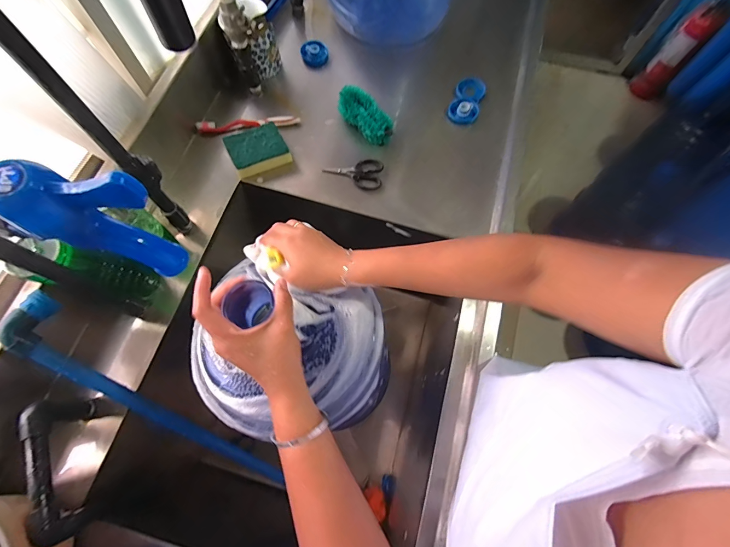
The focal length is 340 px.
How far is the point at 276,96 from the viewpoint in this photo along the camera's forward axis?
73.4 centimetres

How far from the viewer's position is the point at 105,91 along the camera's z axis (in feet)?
1.585

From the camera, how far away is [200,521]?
628mm

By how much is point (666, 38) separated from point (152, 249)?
7.555 feet

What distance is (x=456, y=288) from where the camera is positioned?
15.68 inches

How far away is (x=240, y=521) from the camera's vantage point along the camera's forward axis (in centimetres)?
68.3

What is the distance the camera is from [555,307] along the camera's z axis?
13.09 inches

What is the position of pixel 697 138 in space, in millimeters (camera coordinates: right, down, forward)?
(1197, -486, 1235)

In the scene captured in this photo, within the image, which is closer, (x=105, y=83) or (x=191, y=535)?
(x=105, y=83)

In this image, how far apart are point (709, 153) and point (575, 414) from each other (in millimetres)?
1538

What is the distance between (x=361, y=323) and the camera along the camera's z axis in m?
0.429

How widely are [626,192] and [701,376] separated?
1.268 m

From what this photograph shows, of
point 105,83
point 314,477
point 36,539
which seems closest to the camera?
point 314,477

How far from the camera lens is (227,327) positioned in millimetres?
325

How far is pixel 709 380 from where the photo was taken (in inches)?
7.69

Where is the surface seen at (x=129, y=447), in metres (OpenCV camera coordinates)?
(-0.403, 0.298, 0.588)

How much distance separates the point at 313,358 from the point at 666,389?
317 millimetres

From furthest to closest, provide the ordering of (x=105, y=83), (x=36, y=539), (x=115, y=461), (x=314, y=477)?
(x=115, y=461), (x=105, y=83), (x=36, y=539), (x=314, y=477)

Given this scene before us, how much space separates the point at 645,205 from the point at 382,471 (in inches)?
46.54

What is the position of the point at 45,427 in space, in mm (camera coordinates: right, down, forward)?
(-371, 179, 398)

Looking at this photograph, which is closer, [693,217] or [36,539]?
[36,539]

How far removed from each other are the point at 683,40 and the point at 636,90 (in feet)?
0.984

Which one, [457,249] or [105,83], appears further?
[105,83]
